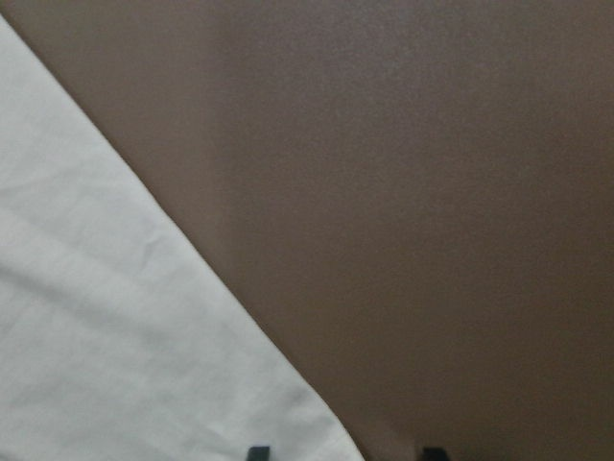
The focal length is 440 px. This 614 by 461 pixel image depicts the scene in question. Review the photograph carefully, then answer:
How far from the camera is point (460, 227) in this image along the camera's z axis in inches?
5.89

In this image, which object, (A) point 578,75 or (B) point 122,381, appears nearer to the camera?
(A) point 578,75

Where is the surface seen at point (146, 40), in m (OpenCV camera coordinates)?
(-0.060, -0.070, 0.164)

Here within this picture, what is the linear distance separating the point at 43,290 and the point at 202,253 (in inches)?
2.57

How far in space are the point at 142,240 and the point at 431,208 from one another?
0.344 ft

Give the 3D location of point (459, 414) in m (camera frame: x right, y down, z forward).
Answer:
(0.051, 0.063, 0.151)

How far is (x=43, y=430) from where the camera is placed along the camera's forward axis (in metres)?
0.172

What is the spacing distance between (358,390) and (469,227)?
0.068 meters

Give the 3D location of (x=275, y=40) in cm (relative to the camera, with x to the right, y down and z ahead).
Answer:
(-1.1, -6.7, 15.7)

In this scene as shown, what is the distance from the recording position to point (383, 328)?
0.505ft

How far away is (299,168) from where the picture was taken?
0.515ft

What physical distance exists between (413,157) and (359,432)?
0.098m

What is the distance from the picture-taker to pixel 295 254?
6.21 inches

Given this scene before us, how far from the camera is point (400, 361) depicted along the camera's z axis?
15.3cm

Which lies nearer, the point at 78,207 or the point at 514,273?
the point at 514,273

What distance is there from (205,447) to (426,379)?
8.3cm

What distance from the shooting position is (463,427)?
15.0 cm

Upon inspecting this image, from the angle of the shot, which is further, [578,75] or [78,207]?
[78,207]

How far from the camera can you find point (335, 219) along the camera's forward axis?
15.6 cm

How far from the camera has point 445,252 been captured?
15.1cm

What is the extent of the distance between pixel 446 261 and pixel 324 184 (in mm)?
49
